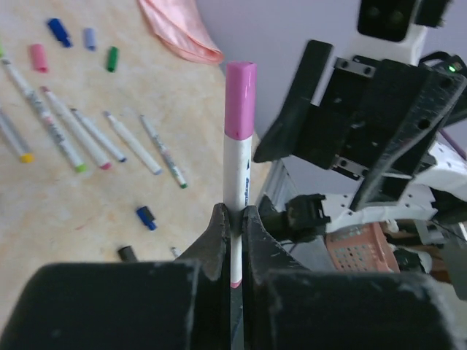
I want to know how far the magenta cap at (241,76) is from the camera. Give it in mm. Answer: 101 mm
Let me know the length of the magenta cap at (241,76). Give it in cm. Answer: 3.0 cm
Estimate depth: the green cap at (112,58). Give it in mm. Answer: 412 mm
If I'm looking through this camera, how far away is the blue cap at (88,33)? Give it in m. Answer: 0.392 m
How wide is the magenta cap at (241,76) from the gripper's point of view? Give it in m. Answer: 0.011 m
